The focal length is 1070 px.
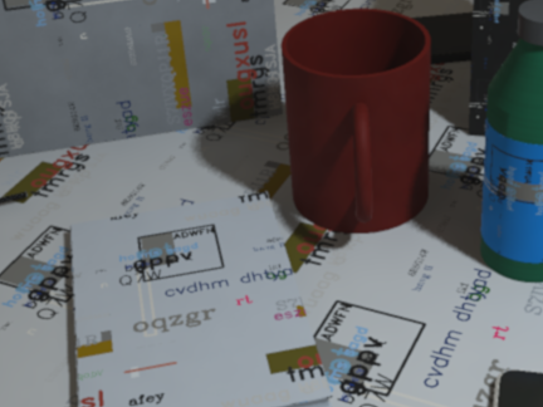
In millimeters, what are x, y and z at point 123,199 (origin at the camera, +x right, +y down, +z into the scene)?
(-99, -3, 717)

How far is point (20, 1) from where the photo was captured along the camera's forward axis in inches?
27.70

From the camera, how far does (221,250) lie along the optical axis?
64.7 cm

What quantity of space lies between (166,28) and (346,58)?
0.130 m

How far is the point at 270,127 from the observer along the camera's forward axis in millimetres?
776

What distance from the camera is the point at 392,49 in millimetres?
678

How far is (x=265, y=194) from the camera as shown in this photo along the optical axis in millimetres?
691

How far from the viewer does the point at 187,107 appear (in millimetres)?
771

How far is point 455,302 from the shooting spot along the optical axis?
60.9 centimetres

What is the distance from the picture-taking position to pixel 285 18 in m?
0.919

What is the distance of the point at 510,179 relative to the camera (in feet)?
1.909

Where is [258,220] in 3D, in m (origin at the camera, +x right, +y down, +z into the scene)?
(-0.008, 0.011, 0.669)

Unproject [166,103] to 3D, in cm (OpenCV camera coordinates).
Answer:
(-7.5, -7.2, 76.6)

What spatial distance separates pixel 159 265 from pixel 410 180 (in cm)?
16.2
